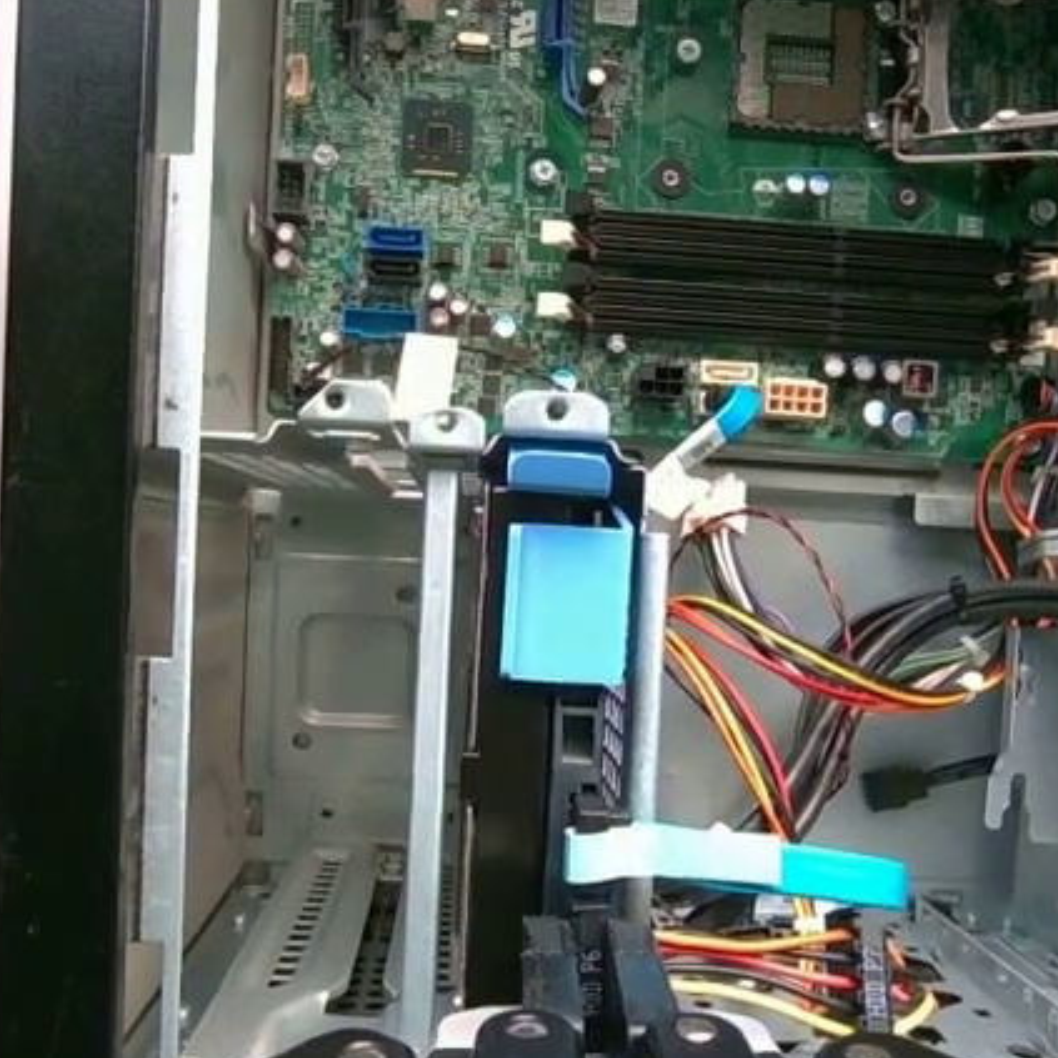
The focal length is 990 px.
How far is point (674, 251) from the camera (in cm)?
30.0
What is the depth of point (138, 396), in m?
0.146
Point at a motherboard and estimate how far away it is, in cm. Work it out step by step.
Position in the image: (619, 183)
Endpoints: (273, 169), (1056, 234)
Size in pixels = sqrt((1056 - 273)^2 + (234 - 169)^2) = 786 px
True size: about 24.5 cm
Depth = focal length * true size / size in pixels = 990 * 24.5 / 786 = 30.9 cm
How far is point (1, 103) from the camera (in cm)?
31.0
